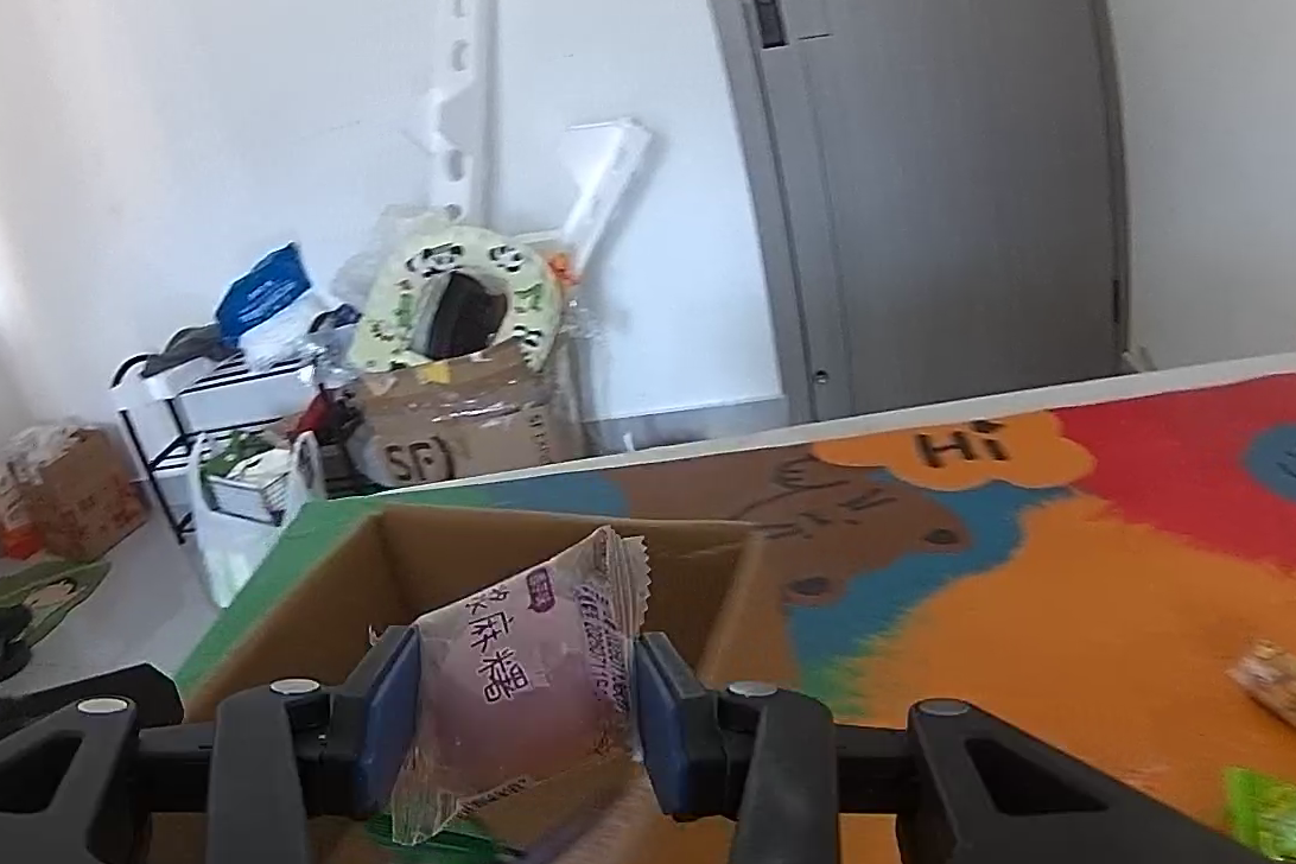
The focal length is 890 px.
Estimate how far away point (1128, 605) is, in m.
0.316
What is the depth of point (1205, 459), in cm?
38.1
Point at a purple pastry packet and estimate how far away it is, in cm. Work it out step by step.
Position in the image: (527, 664)
Edge pixels: (475, 594), (556, 773)
Span in the image = √((556 - 475)² + (773 - 594)²) = 196 px
Actual span ≈ 3.1 cm
Distance from the camera = focal length × actual span / span in the image = 890 × 3.1 / 196 = 14.1 cm
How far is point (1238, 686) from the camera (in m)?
0.253
